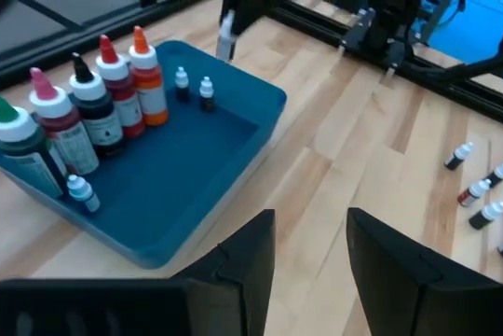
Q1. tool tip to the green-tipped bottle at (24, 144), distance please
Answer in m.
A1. 0.266

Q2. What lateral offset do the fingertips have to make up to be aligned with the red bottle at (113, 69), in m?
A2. 0.183 to the left

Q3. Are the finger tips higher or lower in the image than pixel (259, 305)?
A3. higher

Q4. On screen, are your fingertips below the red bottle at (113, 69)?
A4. yes

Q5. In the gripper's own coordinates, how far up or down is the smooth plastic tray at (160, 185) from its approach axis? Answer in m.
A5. 0.076 down

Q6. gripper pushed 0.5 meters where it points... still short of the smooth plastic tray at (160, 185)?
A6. no

